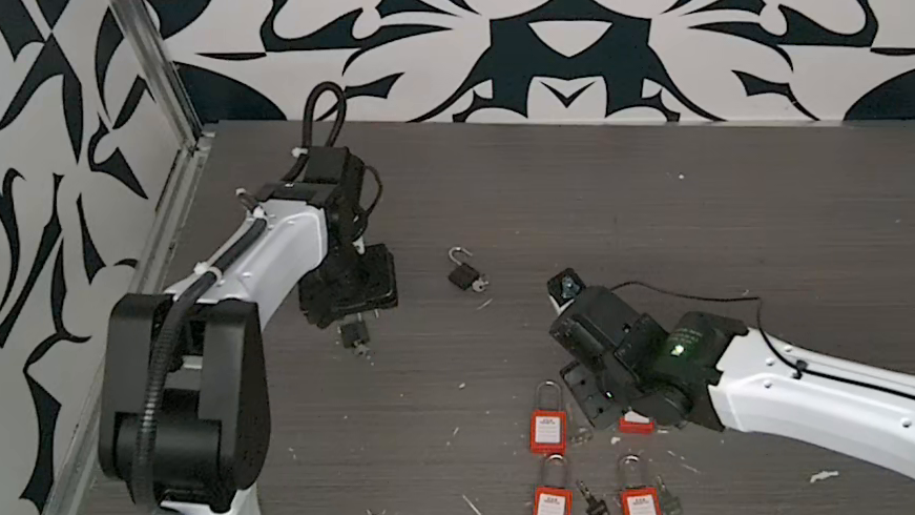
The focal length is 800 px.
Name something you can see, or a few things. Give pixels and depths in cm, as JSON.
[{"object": "red padlock", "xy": [644, 514], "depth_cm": 84.7}, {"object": "small black padlock", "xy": [464, 274], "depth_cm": 106.5}]
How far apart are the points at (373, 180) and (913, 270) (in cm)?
73.2
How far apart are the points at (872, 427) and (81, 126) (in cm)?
96.4
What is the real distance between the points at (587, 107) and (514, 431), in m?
0.554
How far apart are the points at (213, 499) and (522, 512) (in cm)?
42.0
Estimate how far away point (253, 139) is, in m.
1.255
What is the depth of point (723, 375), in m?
0.575
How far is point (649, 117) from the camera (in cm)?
129.2
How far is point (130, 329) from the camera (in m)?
0.517
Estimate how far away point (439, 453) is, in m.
0.914
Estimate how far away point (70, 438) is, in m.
0.967
